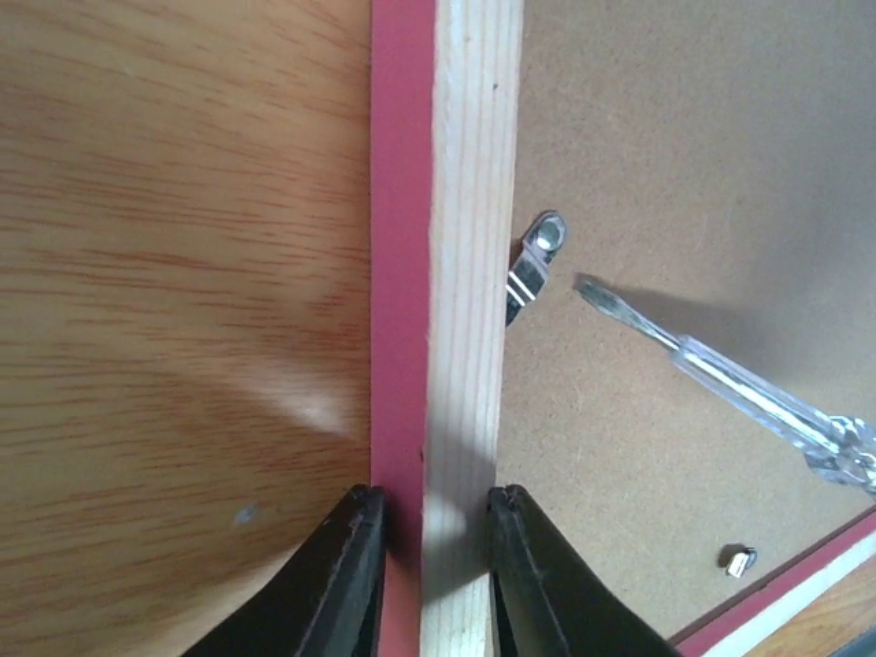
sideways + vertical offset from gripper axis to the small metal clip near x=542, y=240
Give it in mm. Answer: The gripper should go 18 mm to the right and 45 mm up.
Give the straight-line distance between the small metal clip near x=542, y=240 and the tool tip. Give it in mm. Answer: My estimate: 52 mm.
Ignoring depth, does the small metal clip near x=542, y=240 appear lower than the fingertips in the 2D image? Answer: No.
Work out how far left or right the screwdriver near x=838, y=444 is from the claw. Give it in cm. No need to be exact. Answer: Something like 8 cm to the right.
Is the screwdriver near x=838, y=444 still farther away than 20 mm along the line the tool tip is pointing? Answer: No.
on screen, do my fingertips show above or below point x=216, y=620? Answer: In the camera image, the fingertips are above point x=216, y=620.
